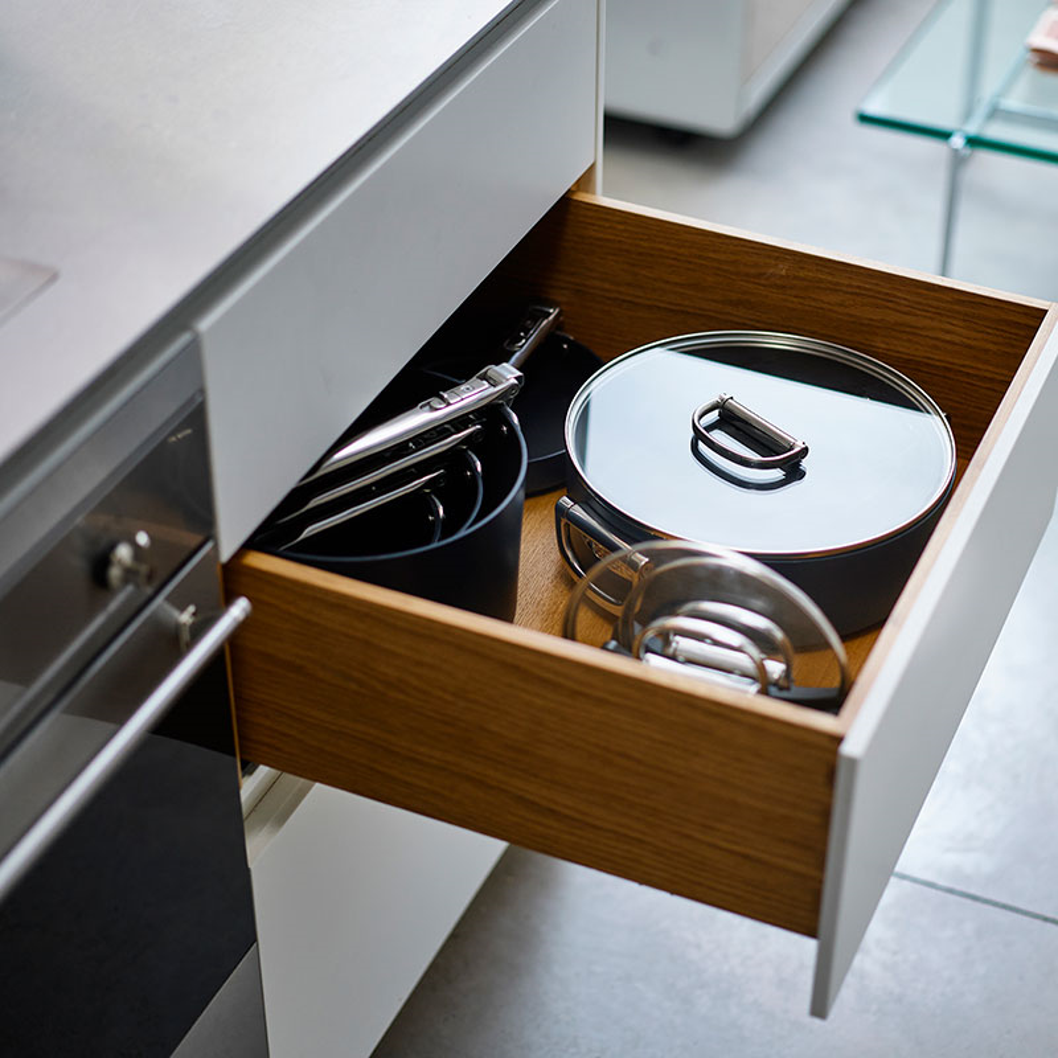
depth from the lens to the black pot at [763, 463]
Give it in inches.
68.6 inches
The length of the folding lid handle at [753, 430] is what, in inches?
3.3 inches
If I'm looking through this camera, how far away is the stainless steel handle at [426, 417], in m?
1.686 meters
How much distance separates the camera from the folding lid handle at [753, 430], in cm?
178.6 centimeters
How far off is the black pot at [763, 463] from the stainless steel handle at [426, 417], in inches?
9.8 inches
